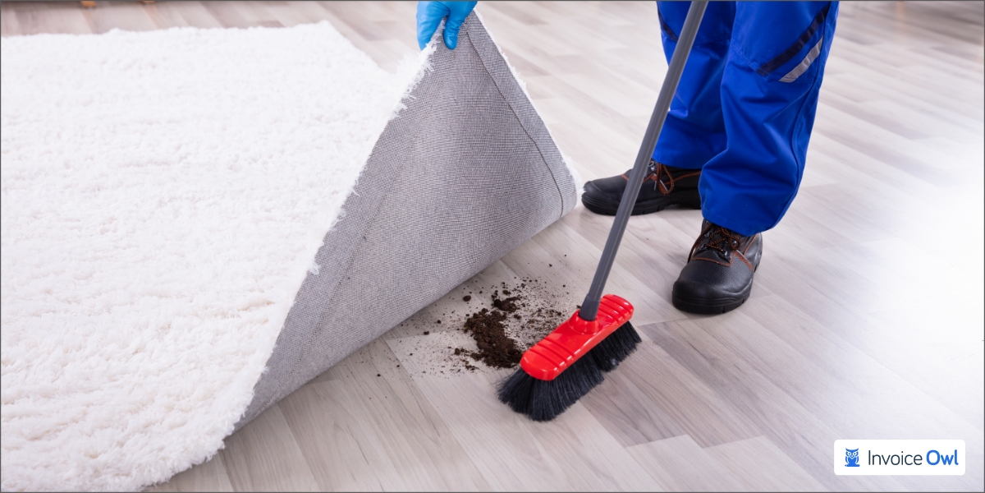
Input: Checking: how far is the black leather work boot at x=650, y=191 from my camera right now?
A: 2.51 m
B: 0.77 m
C: 0.43 m
D: 1.39 m
Output: A
Input: If you measured straight from the boot sole at x=645, y=204 to the pile of dirt at x=487, y=324 with a ruler, what would you get?
A: 1.39 m
B: 2.80 m
C: 0.69 m
Output: C
Input: What's the distance from my viewpoint to the boot sole at x=645, y=204?
A: 0.65 m
B: 1.28 m
C: 2.50 m
Output: C
Input: The pile of dirt at x=487, y=324 further away than the spot at x=43, y=412?
A: Yes
B: No
Output: A
